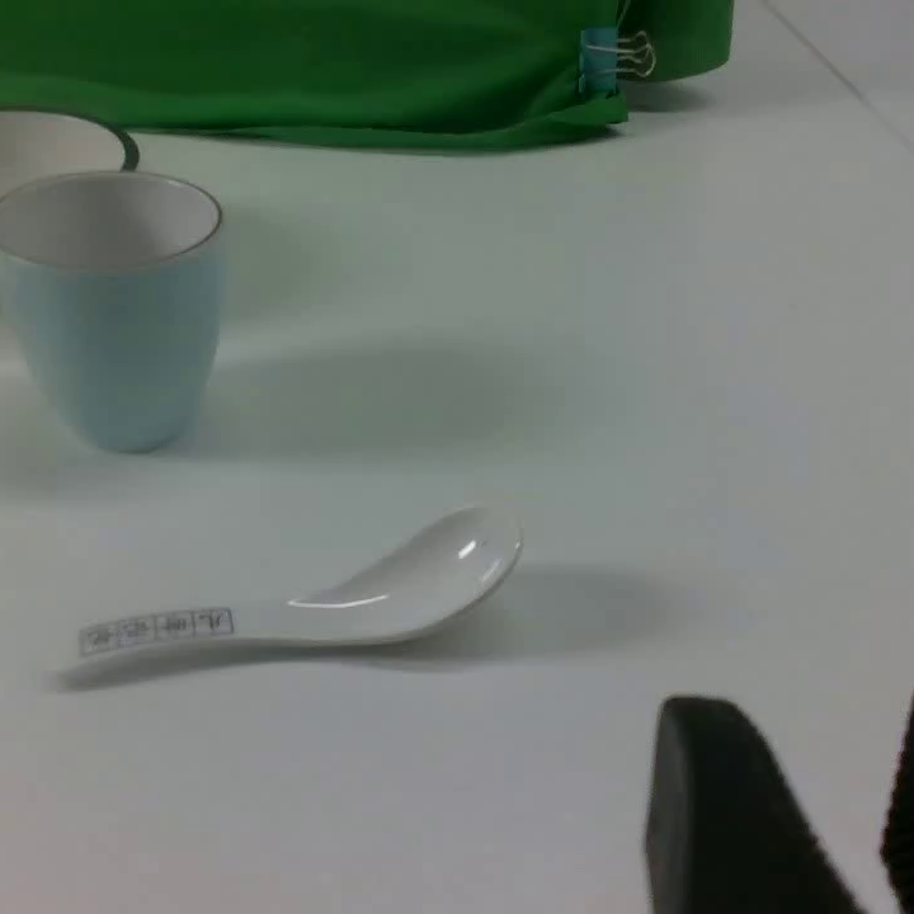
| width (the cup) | 65 millimetres |
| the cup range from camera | 386 millimetres |
